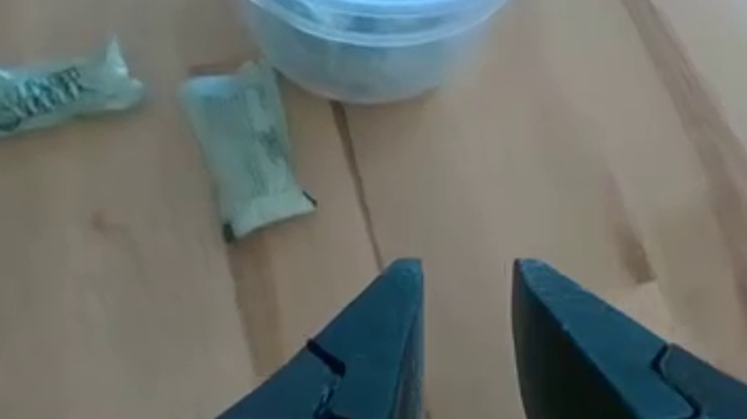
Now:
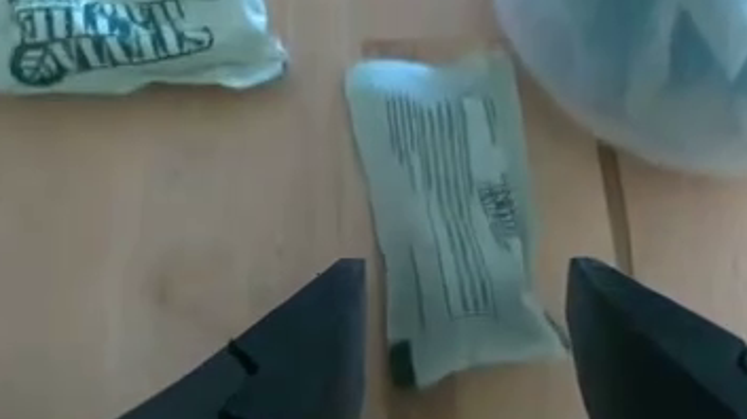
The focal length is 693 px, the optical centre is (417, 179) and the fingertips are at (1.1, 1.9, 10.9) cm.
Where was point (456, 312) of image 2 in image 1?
[251, 197]
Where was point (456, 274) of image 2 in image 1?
[249, 179]
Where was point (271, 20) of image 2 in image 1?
[130, 69]
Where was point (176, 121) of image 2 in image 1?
[90, 133]
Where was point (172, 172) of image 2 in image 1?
[93, 160]
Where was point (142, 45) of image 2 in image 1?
[60, 97]
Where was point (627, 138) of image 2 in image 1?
[344, 93]
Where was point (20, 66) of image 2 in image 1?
out of view
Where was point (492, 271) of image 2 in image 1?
[267, 175]
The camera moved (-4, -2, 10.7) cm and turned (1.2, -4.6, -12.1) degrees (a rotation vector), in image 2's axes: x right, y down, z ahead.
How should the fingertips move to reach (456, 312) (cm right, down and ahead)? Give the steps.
In image 1: (251, 197)
Lens distortion: small
Corrected for the turn = (251, 197) rotated by (-1.2, 4.6, 12.1) degrees = (307, 182)
Parallax in x = 307 − 456 = -149 px
Pixels from centre = 307 − 417 = -110 px
Depth = (focal length × move right − pixels from centre × move ahead) / parallax = (693 × (-4) − (-110) × 10.7) / (-149) = (-2772 − (-1177)) / (-149) = -1595 / (-149) = 10.7 cm
Right of the camera = (x − centre x) × depth / focal length = (456 − 417) × 10.7 / 693 = 0.6 cm
Down from the camera = (y − centre y) × depth / focal length = (312 − 179) × 10.7 / 693 = 2.1 cm
Offset = (right, down, depth) − fingertips = (0.6, 2.1, 10.7) − (1.1, 1.9, 10.9) = (-0.5, 0.2, -0.2) cm
Between the fingers? yes
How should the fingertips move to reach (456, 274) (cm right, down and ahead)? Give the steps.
In image 1: (249, 179)
Lens distortion: small
Corrected for the turn = (249, 179) rotated by (-1.2, 4.6, 12.1) degrees = (309, 164)
Parallax in x = 309 − 456 = -147 px
Pixels from centre = 309 − 417 = -108 px
Depth = (focal length × move right − pixels from centre × move ahead) / parallax = (693 × (-4) − (-108) × 10.7) / (-147) = (-2772 − (-1155.6)) / (-147) = -1616.4 / (-147) = 11.0 cm
Right of the camera = (x − centre x) × depth / focal length = (456 − 417) × 11.0 / 693 = 0.6 cm
Down from the camera = (y − centre y) × depth / focal length = (274 − 179) × 11.0 / 693 = 1.5 cm
Offset = (right, down, depth) − fingertips = (0.6, 1.5, 11.0) − (1.1, 1.9, 10.9) = (-0.5, -0.4, 0.1) cm
Between the fingers? yes
